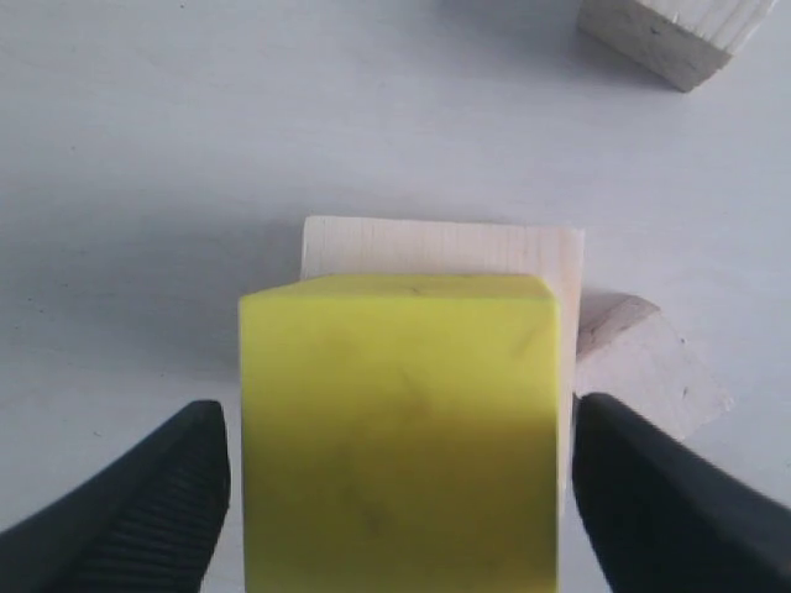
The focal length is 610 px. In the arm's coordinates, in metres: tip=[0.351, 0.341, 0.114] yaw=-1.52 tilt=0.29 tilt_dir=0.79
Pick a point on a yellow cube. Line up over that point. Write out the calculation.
Yellow cube: pixel (399, 394)
Going straight down, the gripper lands at: (401, 444)
Offset right in the picture ≈ 0.001 m
Offset up in the picture ≈ 0.012 m
Picture right, in the arm's axes = (cos(yaw), sin(yaw)) = (cos(-1.52), sin(-1.52)) = (0.051, -0.999)
Picture up, in the arm's axes = (-sin(yaw), cos(yaw)) = (0.999, 0.051)
Move = offset right · picture right + offset up · picture up = 0.001 · (0.051, -0.999) + 0.012 · (0.999, 0.051) = (0.012, 0.000) m
Target = tip + move = (0.351, 0.341) + (0.012, 0.000) = (0.363, 0.341) m
Length of the move = √(0.012² + 0.000²) = 0.012 m
Lined up before moving (within 0.02 m)? 0.012 < 0.02, so yes
